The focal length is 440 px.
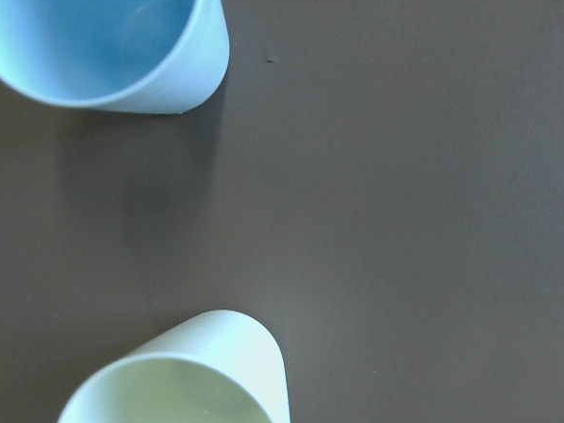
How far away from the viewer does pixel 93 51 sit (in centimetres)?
19.4

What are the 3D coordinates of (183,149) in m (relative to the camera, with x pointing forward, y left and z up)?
(0.211, 0.047, 0.030)

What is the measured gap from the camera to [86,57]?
18.7cm

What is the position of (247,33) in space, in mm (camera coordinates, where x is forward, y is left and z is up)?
(205, 16, 82)

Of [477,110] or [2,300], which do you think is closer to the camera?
[477,110]

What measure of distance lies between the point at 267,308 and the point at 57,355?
0.111m

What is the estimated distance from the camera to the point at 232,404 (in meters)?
0.210

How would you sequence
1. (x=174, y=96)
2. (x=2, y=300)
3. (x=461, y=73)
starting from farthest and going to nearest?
(x=2, y=300) > (x=461, y=73) > (x=174, y=96)

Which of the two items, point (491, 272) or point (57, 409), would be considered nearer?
point (491, 272)

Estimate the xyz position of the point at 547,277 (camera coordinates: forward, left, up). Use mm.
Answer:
(200, -119, -30)

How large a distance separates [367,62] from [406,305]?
0.369ft

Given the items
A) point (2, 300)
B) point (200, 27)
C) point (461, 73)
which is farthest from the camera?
point (2, 300)

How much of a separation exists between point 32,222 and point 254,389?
15.1cm

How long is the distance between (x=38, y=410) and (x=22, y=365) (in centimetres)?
2.4

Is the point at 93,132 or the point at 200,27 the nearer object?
the point at 200,27

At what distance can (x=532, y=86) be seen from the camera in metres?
0.196

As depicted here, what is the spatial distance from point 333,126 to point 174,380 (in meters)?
0.138

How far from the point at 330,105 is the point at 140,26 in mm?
96

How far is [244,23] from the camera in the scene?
205 mm

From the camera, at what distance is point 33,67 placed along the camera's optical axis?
14.7 cm

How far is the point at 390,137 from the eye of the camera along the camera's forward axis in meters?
0.203

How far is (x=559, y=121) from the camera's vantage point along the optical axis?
196 mm

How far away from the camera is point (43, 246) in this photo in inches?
8.66
